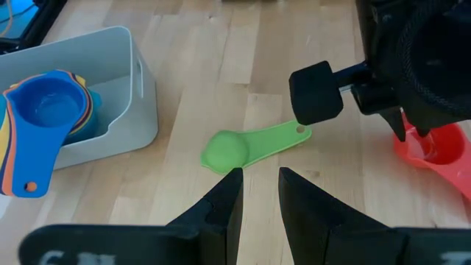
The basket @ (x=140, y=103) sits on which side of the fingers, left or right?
Left.
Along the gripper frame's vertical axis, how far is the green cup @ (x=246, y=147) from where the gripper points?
Down 5.4 cm.
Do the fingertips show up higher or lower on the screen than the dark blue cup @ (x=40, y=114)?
Lower.
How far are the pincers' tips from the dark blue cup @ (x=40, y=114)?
~29.2 cm.
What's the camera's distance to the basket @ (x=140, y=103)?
~26.4 cm.
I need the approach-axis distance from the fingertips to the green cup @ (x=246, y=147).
~16.4 cm.
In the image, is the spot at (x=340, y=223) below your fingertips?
Yes.
